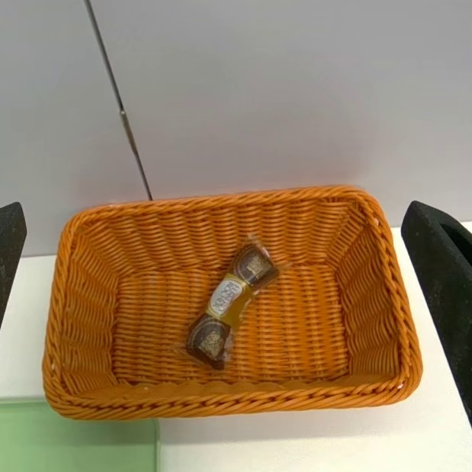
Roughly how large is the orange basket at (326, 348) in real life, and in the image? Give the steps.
True span ≈ 29.4 cm
Opposite edges: (50, 314), (404, 293)
Span in pixels = √((404 − 50)² + (314 − 293)²) = 355 px
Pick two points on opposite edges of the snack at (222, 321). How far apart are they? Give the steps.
True span ≈ 11.9 cm
Opposite edges: (200, 360), (263, 249)
Span in pixels = √((263 − 200)² + (360 − 249)²) = 128 px
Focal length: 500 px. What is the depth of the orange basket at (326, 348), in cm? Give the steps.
Depth = focal length × true span / span in pixels = 500 × 29.4 / 355 = 41.4 cm
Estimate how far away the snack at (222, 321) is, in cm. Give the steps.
Depth = focal length × true span / span in pixels = 500 × 11.9 / 128 = 46.5 cm
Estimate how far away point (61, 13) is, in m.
0.314
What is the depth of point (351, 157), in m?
0.430
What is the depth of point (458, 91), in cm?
37.1
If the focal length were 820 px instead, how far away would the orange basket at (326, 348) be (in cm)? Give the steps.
Depth = focal length × true span / span in pixels = 820 × 29.4 / 355 = 67.9 cm
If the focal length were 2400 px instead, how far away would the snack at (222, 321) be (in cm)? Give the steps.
Depth = focal length × true span / span in pixels = 2400 × 11.9 / 128 = 223.1 cm
